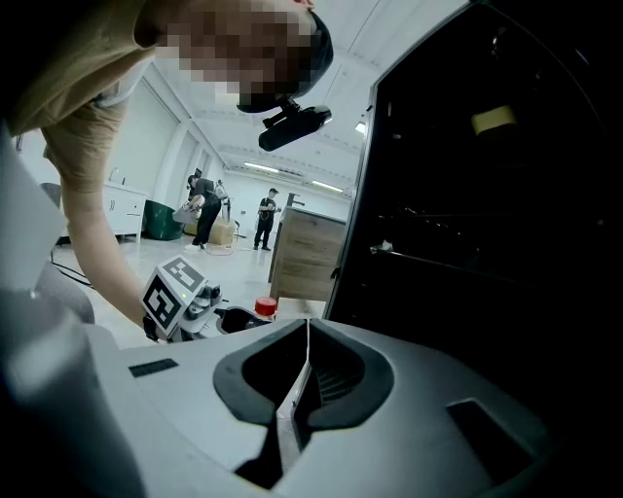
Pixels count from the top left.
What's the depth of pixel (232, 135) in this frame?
293.6 centimeters
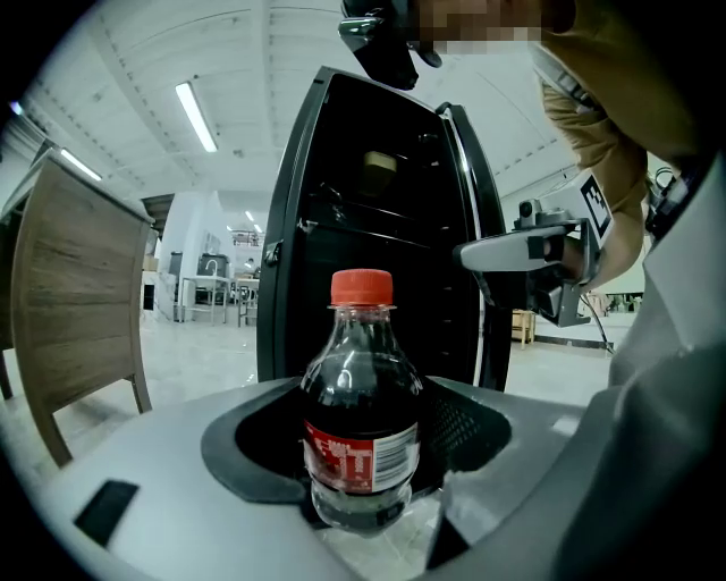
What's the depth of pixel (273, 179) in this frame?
265.5 centimeters
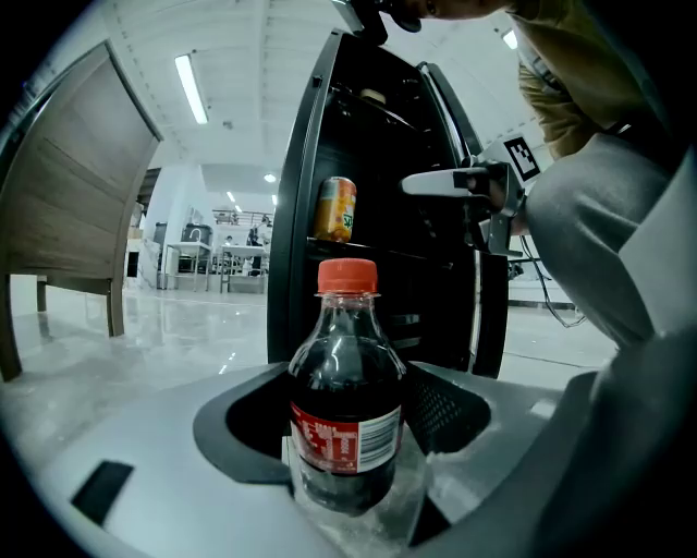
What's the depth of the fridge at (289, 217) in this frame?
18.2 centimeters
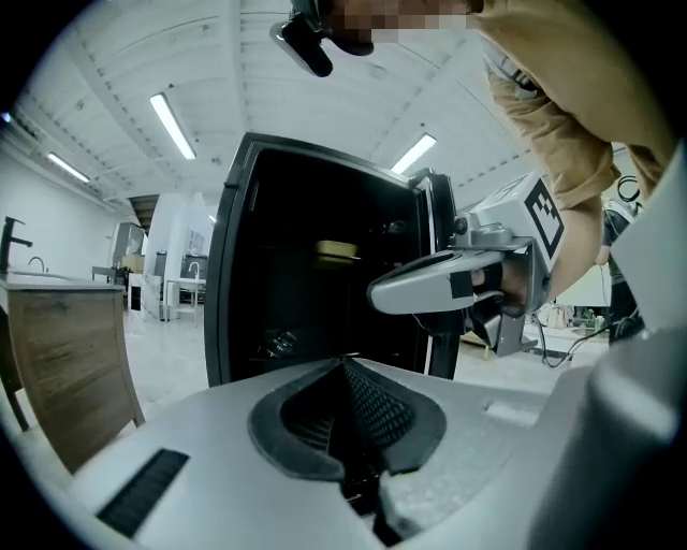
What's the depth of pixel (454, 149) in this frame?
196.9 centimeters
